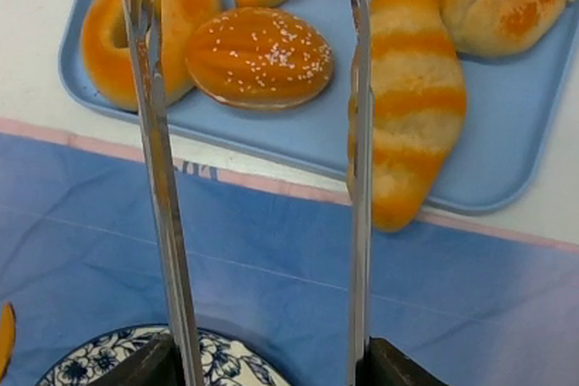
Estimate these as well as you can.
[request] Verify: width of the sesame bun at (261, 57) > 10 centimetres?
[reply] no
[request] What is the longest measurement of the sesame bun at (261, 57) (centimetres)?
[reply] about 8.4 centimetres
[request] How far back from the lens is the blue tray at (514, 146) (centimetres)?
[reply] about 31.9 centimetres
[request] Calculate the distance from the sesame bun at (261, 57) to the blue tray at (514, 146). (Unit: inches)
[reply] about 6.0 inches
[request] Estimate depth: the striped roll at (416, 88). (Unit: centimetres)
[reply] about 27.6 centimetres
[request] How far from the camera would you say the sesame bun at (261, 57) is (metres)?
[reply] about 0.299 metres
